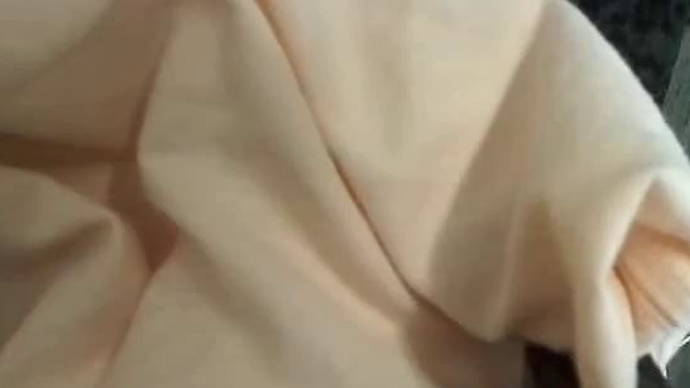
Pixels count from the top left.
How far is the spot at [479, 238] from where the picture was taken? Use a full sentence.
From where the picture was taken, the spot at [479, 238] is about 0.161 m away.

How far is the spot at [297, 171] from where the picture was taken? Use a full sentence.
From where the picture was taken, the spot at [297, 171] is about 0.166 m away.

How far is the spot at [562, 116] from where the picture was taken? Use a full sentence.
From where the picture was taken, the spot at [562, 116] is about 0.156 m away.

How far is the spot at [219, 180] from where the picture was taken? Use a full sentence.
From where the picture was taken, the spot at [219, 180] is about 0.170 m away.

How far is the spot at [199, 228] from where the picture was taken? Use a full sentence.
From where the picture was taken, the spot at [199, 228] is about 0.170 m away.

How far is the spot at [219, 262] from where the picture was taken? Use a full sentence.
From where the picture was taken, the spot at [219, 262] is about 0.169 m away.

